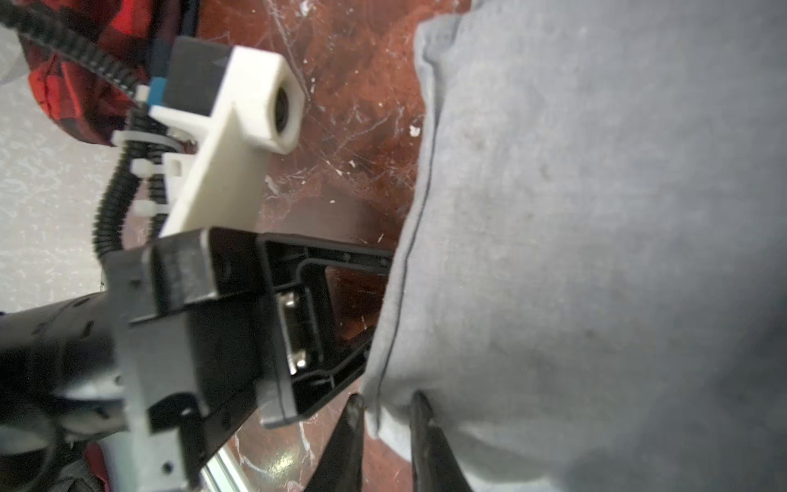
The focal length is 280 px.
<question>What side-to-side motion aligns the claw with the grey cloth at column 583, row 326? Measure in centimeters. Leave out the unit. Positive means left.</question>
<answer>-6.2</answer>
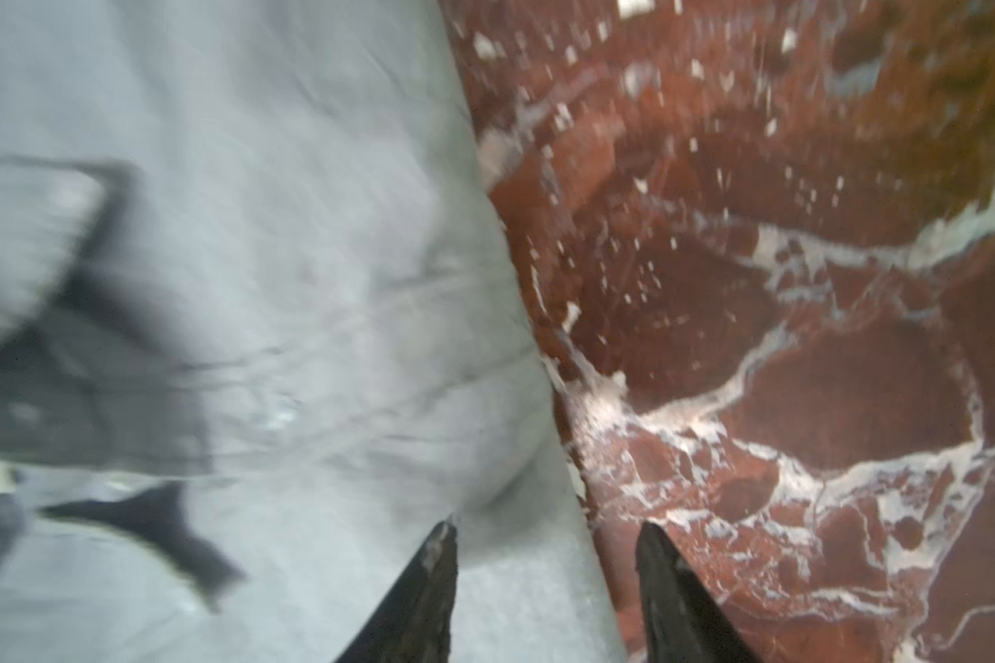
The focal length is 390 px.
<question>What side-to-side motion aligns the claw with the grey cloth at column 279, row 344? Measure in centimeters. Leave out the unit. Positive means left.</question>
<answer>7.8</answer>
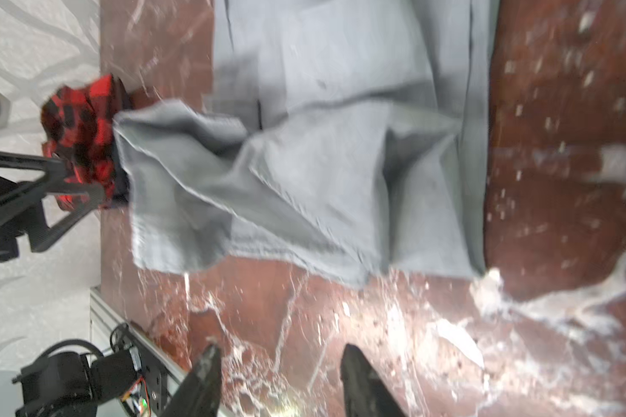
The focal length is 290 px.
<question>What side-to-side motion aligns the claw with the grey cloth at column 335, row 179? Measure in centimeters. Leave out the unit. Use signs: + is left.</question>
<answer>-3.6</answer>
